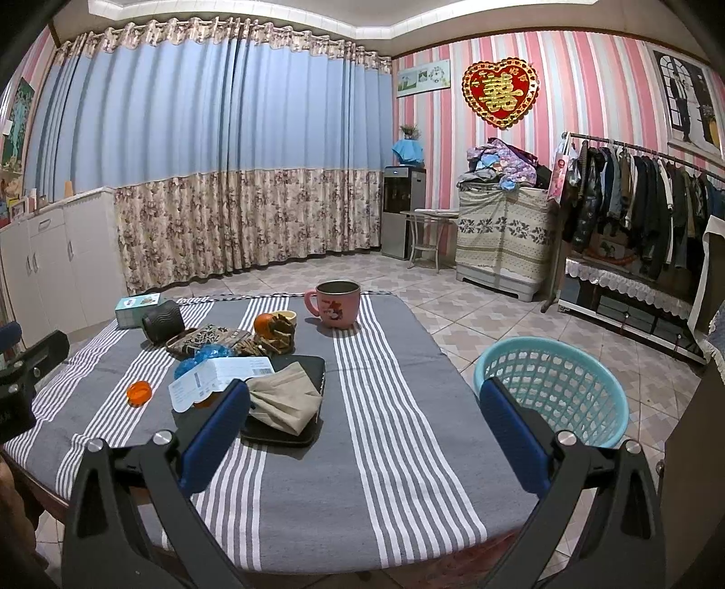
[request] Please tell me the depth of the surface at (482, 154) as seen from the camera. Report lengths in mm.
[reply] around 1930 mm
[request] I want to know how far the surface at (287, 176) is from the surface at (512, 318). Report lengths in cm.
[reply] around 228.5 cm
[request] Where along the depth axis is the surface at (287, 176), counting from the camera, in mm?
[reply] around 2440 mm
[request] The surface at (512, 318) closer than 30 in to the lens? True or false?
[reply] false
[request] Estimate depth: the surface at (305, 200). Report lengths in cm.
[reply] around 264.8 cm
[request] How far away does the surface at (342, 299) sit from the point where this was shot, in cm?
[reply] around 46.2 cm
